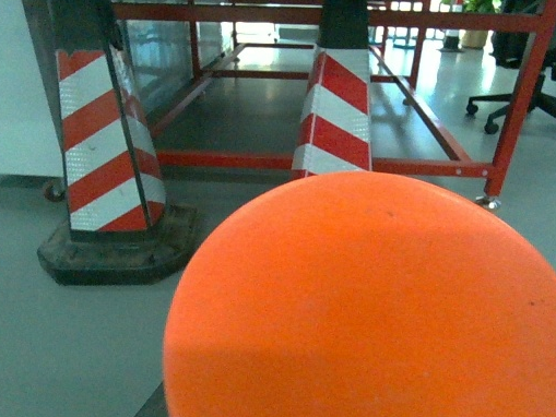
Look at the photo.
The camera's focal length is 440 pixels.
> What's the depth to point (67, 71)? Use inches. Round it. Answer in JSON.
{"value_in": 37}
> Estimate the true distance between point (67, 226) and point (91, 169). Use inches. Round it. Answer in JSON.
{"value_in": 9}
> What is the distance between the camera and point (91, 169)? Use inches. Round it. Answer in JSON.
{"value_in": 40}
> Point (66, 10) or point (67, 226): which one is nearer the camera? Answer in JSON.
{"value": "point (66, 10)"}
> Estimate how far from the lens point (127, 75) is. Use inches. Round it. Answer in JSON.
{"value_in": 40}
